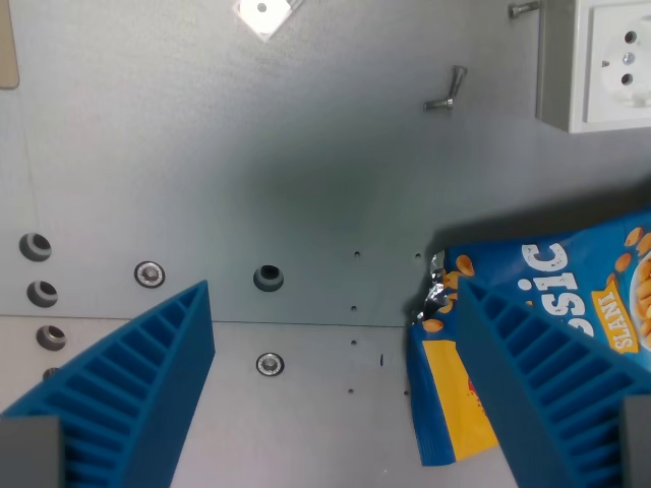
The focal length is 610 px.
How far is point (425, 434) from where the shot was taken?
0.41 meters

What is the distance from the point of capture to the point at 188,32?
33.3 centimetres

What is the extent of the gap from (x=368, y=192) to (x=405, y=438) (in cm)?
19.9

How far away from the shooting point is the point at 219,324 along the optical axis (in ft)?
1.36

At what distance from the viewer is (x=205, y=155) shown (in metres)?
0.36

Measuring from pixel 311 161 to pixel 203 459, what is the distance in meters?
0.25

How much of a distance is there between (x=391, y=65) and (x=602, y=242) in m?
0.15

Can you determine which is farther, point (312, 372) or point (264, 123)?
point (312, 372)

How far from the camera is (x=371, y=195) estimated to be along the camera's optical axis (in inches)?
14.76

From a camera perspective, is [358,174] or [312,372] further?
[312,372]

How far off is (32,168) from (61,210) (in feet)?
0.10

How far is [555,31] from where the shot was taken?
321 millimetres

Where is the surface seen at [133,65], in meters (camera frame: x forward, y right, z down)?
(0.340, -0.107, -0.102)

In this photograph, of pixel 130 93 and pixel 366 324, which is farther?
pixel 366 324

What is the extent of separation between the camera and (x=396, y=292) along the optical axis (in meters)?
0.41

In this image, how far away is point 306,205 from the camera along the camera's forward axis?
0.38 meters

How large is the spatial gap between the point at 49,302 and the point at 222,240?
124 millimetres

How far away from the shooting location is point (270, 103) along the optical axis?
1.147 feet

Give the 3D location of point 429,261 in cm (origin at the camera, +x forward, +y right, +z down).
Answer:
(39.6, 6.5, 0.7)

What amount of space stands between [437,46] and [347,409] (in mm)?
257

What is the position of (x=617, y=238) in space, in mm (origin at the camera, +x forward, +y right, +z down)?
(341, 159, -7)
